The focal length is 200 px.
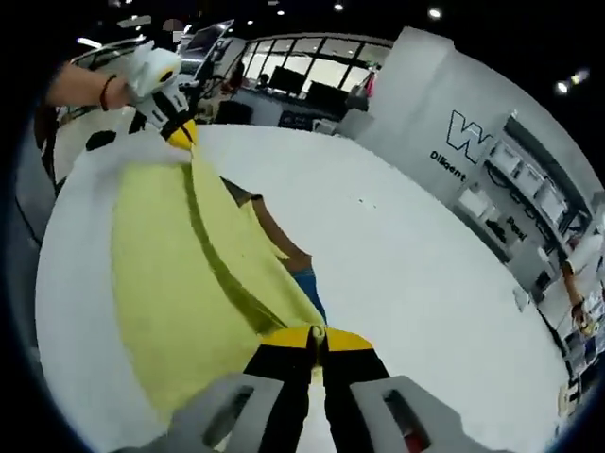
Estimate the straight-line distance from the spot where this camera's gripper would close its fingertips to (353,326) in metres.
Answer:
0.071

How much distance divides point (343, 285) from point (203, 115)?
11.797ft

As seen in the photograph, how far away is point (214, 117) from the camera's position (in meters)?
2.190

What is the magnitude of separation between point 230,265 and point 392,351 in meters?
0.182

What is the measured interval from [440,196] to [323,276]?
8.158ft

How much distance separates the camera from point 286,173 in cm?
38.6

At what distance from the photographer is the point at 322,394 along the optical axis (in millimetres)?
121

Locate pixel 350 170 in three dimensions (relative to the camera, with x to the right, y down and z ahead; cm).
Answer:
(10.5, -19.2, 55.3)

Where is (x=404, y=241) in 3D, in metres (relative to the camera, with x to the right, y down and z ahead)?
(0.171, 0.010, 0.353)

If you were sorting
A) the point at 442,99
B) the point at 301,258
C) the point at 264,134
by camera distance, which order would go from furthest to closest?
the point at 442,99 → the point at 264,134 → the point at 301,258

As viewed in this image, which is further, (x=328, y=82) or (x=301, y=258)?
(x=328, y=82)

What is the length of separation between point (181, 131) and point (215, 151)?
0.469 feet

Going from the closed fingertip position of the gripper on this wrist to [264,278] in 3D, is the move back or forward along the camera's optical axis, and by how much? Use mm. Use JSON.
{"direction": "forward", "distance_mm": 35}

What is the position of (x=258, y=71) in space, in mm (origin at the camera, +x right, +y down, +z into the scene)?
(-1479, -4390, 3789)

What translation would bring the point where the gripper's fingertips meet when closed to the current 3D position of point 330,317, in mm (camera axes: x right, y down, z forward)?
(4, 24, 55)

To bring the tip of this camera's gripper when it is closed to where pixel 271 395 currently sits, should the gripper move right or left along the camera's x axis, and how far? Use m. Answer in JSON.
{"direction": "left", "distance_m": 0.025}

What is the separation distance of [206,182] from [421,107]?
258.4 centimetres

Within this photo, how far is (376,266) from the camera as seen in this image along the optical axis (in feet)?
0.876

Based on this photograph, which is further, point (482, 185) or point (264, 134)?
point (482, 185)

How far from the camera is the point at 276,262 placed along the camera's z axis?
17.5 centimetres

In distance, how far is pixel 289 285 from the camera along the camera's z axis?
16.0cm

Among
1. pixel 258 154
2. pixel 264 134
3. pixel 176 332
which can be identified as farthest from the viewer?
pixel 264 134

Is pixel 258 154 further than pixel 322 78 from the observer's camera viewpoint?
No

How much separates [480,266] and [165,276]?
2.315ft

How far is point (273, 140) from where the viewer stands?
0.534m

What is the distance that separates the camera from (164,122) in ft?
0.642

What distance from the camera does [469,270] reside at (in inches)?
15.20
